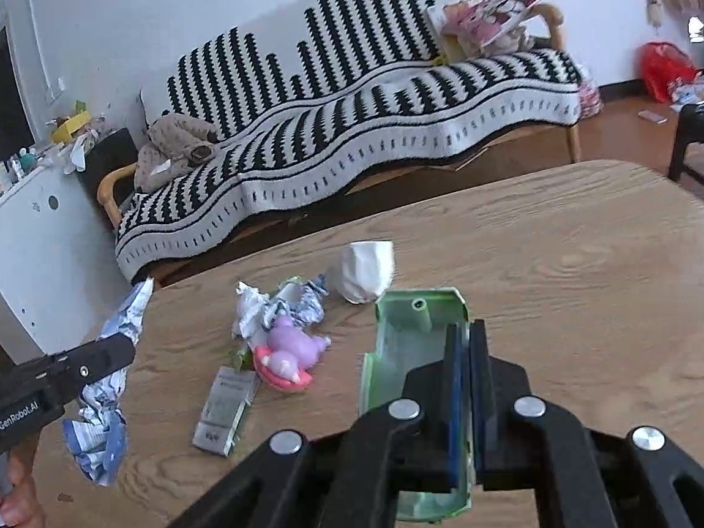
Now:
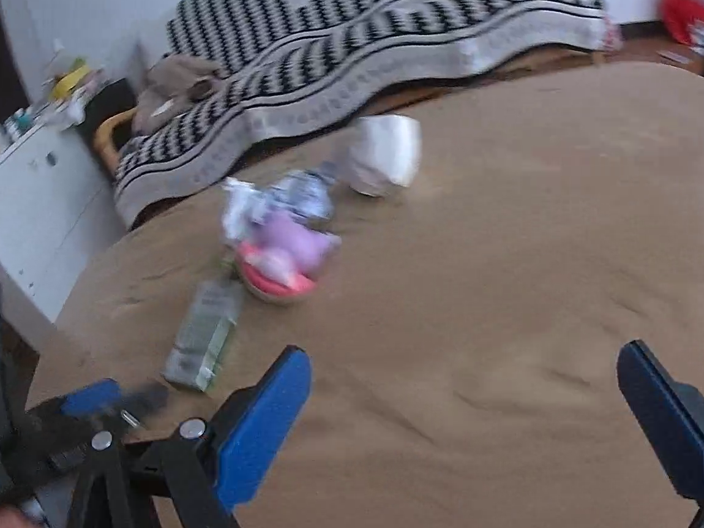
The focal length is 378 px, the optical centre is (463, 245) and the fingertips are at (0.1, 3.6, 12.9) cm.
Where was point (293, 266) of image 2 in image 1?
[296, 365]
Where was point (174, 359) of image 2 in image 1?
[201, 430]
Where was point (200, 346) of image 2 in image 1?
[224, 422]
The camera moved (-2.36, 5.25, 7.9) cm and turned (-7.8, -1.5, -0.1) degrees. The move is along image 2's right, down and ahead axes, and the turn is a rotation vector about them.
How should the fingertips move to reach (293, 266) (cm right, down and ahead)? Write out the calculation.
Match in image 1: (296, 365)
Lens distortion: too large to triangulate
Depth by eye ≈ 25.4 cm
Right of the camera ≈ -12.3 cm
Down from the camera ≈ 1.5 cm
Offset = (right, down, depth) - fingertips = (-12.3, 1.5, 25.4) - (0.1, 3.6, 12.9) = (-12.4, -2.1, 12.5) cm
Between the fingers? no
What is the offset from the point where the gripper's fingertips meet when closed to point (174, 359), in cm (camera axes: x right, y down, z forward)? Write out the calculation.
Match in image 1: (201, 430)
Lens distortion: too large to triangulate
Depth by eye ≈ 22.6 cm
Right of the camera ≈ -23.1 cm
Down from the camera ≈ 9.2 cm
Offset = (right, down, depth) - fingertips = (-23.1, 9.2, 22.6) - (0.1, 3.6, 12.9) = (-23.2, 5.6, 9.7) cm
Between the fingers? no
